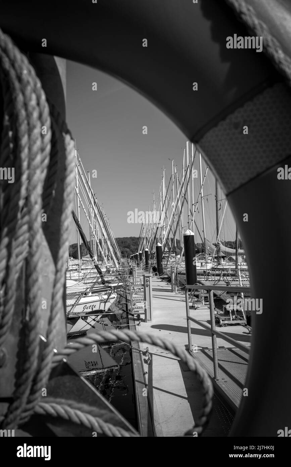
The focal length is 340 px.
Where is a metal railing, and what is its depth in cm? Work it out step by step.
Pixel: (212, 321)
Opposite edges: (208, 285), (219, 379)
Size in pixels = √((219 - 208)² + (379 - 285)²) = 95 px
Real size ≈ 102.6 cm
Distance from the camera = focal length × real size / size in pixels = 340 × 102.6 / 95 = 367.2 cm
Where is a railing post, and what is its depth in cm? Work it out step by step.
Pixel: (213, 336)
Opposite edges: (209, 288), (216, 379)
Size in pixels = √((216 - 209)² + (379 - 288)²) = 91 px
Real size ≈ 98.5 cm
Distance from the camera = focal length × real size / size in pixels = 340 × 98.5 / 91 = 368.0 cm
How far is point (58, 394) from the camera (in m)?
1.604
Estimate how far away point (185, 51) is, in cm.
158.0
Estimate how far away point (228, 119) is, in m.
1.610
